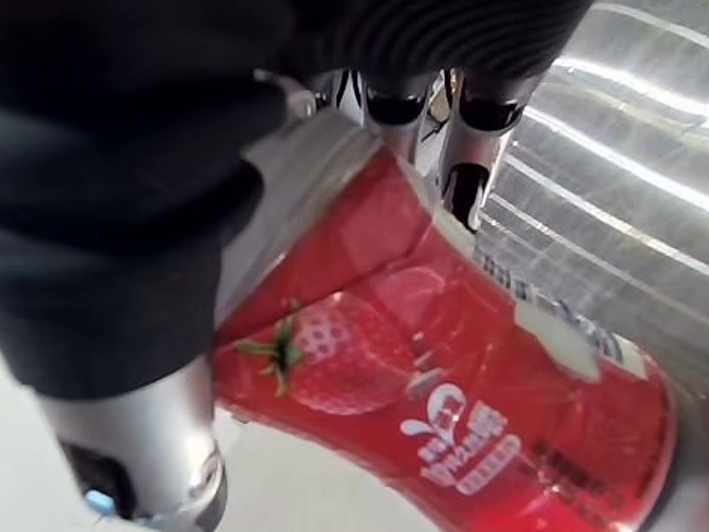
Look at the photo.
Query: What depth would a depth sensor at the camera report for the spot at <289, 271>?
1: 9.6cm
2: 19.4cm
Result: 1
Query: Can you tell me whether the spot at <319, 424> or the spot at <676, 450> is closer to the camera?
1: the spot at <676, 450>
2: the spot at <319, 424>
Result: 2
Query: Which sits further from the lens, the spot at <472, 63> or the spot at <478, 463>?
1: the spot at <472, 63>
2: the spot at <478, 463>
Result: 2
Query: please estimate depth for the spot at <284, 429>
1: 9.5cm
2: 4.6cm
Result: 1
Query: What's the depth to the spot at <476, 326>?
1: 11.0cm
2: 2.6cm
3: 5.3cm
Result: 1
